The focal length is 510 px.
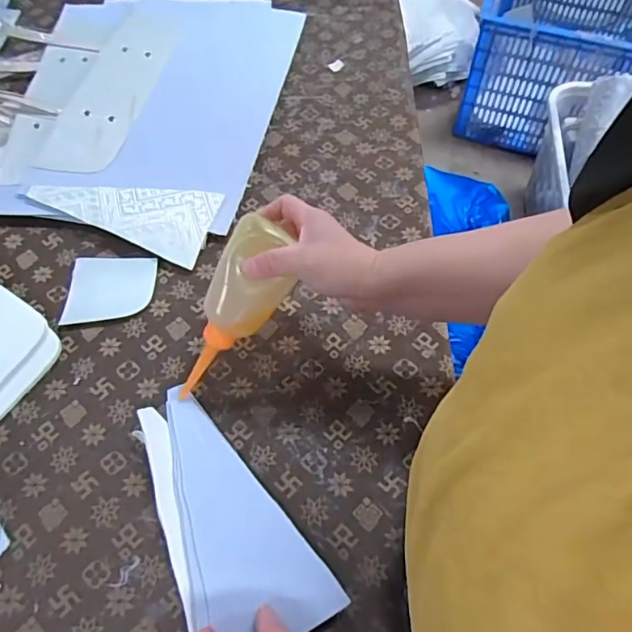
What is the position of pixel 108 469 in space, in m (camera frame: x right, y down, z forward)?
(-0.193, 0.143, 0.477)

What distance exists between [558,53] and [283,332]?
1310 mm

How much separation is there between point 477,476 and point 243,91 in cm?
75.9

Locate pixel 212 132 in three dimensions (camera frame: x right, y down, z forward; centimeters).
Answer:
(-17.0, -29.9, 84.0)

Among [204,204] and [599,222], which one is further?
[204,204]

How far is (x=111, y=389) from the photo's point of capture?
51.5 centimetres

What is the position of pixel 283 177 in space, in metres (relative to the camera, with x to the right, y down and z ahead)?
(-0.041, -0.174, 0.644)

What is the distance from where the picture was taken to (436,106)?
177.5cm

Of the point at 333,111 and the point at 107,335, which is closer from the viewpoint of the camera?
the point at 107,335

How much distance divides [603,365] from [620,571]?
0.067 meters

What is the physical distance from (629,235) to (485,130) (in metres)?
1.610

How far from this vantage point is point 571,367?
190 mm

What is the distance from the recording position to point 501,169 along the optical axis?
168.0cm

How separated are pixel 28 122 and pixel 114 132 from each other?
4.45 inches

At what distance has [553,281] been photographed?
222 mm

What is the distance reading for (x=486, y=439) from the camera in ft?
0.666

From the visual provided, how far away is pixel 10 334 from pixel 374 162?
0.456 meters

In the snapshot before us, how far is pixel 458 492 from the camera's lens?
0.201 metres

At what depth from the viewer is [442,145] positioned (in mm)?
1693

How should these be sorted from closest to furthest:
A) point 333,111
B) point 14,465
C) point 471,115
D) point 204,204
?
point 14,465
point 204,204
point 333,111
point 471,115

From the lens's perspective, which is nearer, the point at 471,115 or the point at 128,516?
the point at 128,516

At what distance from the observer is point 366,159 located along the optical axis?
0.652 m

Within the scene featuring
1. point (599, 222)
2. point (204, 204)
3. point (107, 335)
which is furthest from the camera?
point (204, 204)
